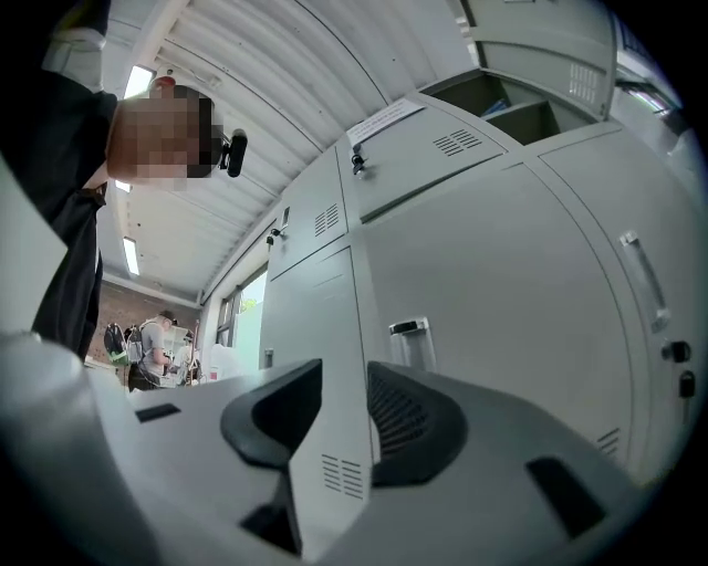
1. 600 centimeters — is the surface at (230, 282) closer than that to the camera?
Yes
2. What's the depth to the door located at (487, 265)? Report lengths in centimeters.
14.4 centimeters
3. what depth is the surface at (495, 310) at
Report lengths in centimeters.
12.9 centimeters
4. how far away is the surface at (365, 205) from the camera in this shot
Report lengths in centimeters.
27.6 centimeters
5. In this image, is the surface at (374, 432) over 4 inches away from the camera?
Yes
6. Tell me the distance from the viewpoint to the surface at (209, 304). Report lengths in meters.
2.993 meters
